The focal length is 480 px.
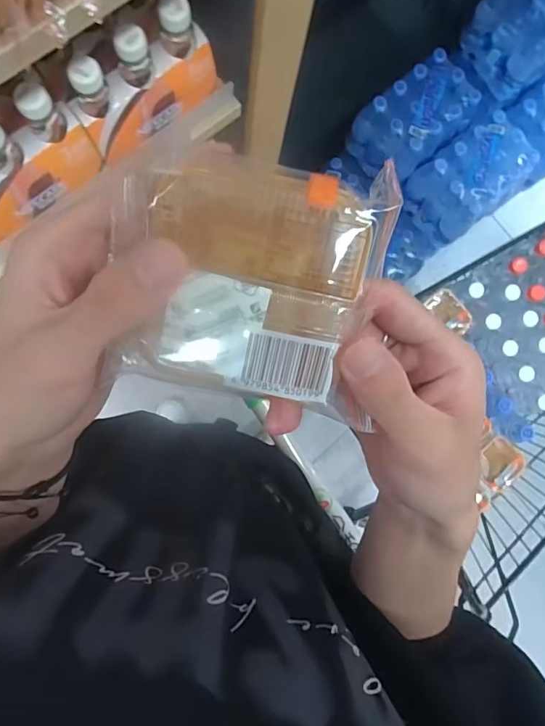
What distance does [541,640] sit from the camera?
5.775ft

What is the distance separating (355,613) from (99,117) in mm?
551

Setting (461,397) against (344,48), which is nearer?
(461,397)

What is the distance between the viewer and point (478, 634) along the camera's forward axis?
0.347m

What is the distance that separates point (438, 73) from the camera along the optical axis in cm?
111.2

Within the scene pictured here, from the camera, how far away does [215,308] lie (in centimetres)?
17.2

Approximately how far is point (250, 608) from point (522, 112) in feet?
4.166

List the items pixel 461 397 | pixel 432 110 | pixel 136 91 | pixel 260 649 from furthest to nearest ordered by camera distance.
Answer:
1. pixel 432 110
2. pixel 136 91
3. pixel 260 649
4. pixel 461 397

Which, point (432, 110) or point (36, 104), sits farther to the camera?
point (432, 110)

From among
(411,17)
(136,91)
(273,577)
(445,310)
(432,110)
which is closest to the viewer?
(273,577)

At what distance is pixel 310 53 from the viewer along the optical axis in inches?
62.92

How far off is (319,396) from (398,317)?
5.6 centimetres

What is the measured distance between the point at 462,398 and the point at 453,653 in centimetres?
21.8

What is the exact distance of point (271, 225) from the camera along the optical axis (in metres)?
0.164

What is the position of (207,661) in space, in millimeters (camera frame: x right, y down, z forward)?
(-30, 136, 218)

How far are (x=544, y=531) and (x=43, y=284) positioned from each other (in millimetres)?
859

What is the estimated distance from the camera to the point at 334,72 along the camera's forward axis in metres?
1.622

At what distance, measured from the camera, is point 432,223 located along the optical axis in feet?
3.958

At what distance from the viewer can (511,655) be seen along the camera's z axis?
331 millimetres

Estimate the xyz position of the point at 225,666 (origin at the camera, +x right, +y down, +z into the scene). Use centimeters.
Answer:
(-2.2, 14.0, 22.0)

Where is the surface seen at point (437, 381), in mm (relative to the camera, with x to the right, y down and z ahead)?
(72, 8, 208)

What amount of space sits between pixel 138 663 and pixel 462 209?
3.840 feet

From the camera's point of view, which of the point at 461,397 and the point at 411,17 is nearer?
the point at 461,397
